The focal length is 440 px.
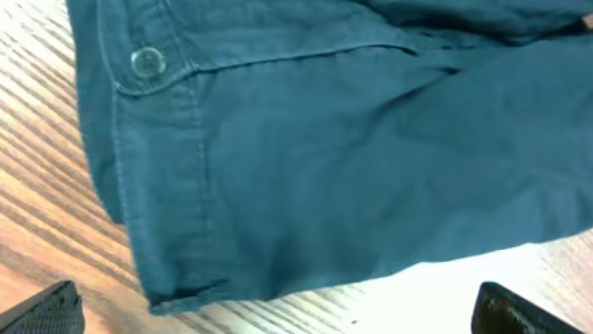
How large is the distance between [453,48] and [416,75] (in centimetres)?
3.9

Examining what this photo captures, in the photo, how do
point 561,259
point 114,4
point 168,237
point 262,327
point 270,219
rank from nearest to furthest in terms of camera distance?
point 114,4, point 168,237, point 270,219, point 262,327, point 561,259

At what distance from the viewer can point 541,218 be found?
31.6cm

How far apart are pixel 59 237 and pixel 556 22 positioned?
1.165 feet

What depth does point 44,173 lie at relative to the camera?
21.9 cm

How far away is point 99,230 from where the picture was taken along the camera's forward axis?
0.235 m

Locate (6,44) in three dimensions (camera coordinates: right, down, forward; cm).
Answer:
(-14.1, -5.9, 20.1)

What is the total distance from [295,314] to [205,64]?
17.5 cm

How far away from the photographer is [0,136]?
208 millimetres

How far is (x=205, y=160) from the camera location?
0.243m

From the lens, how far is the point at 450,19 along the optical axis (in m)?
0.287

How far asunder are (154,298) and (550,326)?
0.218 metres

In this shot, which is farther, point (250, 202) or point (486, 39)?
point (486, 39)

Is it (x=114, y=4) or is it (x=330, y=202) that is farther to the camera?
(x=330, y=202)

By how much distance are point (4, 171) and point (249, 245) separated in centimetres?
13.6

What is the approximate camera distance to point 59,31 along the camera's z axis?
0.210 meters

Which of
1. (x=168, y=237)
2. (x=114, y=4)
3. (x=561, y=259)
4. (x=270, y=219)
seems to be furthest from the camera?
(x=561, y=259)

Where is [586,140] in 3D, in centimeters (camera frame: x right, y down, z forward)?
(20.7, -1.9, 31.4)

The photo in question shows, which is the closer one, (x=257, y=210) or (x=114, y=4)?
(x=114, y=4)

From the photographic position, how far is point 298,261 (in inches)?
10.60

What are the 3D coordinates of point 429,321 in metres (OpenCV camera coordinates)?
(0.104, 0.121, 0.349)

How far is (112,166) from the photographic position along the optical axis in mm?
227

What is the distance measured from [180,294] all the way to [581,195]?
0.946ft
